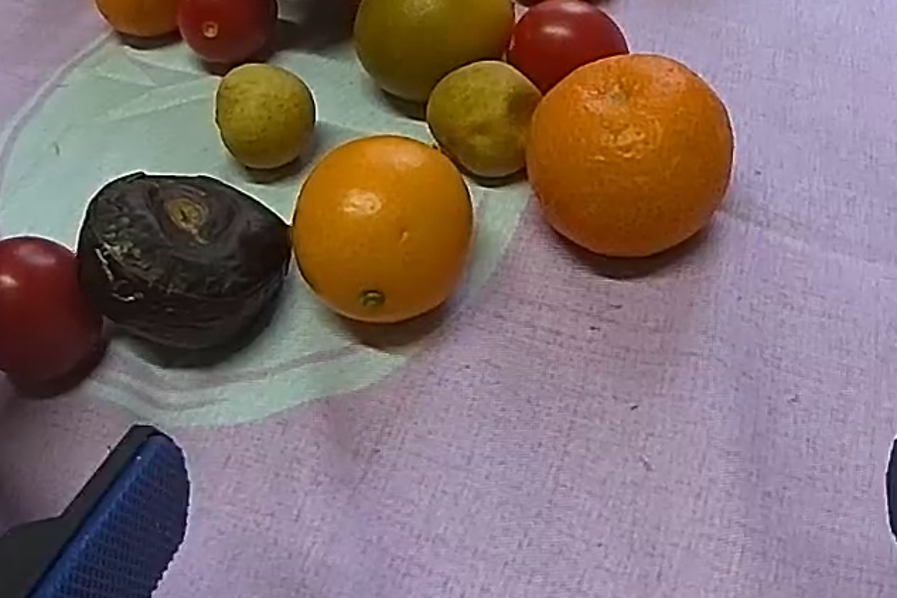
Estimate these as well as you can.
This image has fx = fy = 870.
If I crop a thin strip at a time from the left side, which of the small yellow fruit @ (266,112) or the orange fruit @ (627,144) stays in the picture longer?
The orange fruit.
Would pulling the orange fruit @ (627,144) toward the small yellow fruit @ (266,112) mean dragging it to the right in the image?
No.
